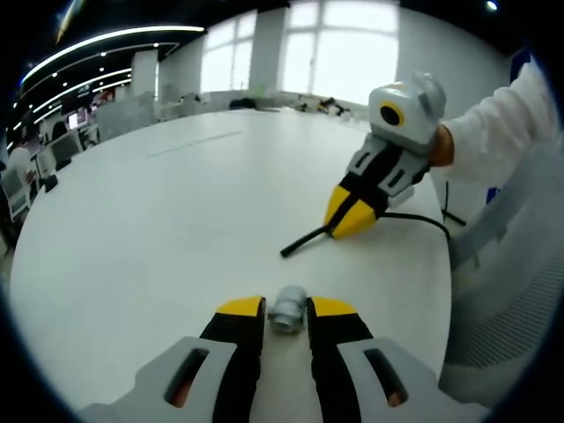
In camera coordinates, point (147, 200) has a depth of 0.21 metres.
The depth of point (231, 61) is 2.54 metres.
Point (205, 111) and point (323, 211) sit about 3.03 metres from each other.
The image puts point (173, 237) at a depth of 0.16 metres.
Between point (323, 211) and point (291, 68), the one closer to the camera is point (323, 211).
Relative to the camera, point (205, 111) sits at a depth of 2.45 metres.
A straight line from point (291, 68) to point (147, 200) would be 2.89 metres long.
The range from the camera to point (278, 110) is 1.22 metres.
